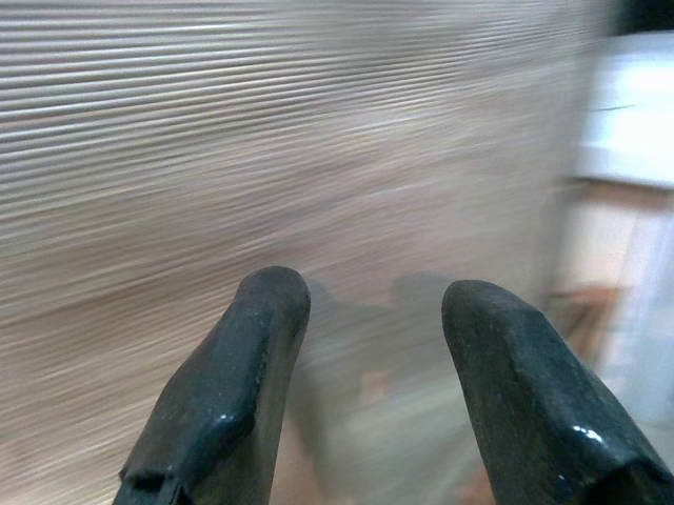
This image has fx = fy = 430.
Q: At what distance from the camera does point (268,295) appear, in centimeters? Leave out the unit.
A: 8.0
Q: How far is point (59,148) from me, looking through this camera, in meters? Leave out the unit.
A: 0.084
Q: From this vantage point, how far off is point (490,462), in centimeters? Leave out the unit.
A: 7.6
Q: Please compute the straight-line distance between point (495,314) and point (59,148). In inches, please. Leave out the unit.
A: 3.5
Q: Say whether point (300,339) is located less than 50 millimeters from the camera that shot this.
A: no
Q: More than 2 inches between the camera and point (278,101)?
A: yes
